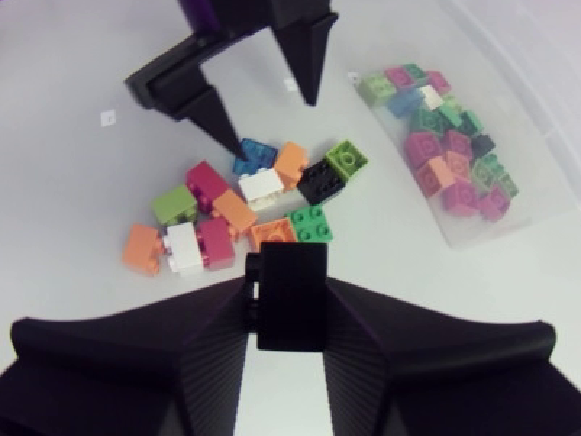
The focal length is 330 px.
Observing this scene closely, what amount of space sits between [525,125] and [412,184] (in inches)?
6.23

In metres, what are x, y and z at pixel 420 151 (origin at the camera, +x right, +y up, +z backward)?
(0.130, 0.065, -0.305)

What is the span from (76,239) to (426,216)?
0.329 m

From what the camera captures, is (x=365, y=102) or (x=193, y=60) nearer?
(x=193, y=60)

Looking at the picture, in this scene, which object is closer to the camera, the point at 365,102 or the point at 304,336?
the point at 304,336

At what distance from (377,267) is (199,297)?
0.234m

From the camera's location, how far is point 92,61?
0.975 feet

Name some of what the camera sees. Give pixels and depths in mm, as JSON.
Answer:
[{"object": "black brick", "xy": [294, 316], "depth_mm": 91}]

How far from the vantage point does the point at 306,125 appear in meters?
0.325

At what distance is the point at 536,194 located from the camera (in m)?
0.192

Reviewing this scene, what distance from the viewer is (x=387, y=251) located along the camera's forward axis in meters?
0.294

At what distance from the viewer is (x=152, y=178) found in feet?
0.878

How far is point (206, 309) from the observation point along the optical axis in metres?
0.067

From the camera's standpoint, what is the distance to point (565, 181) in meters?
0.159

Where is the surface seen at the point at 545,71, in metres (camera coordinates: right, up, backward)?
(0.284, 0.156, -0.256)

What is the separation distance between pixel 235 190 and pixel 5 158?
0.807 feet

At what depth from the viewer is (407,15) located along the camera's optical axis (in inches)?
9.35

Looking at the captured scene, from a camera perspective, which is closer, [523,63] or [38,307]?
[38,307]
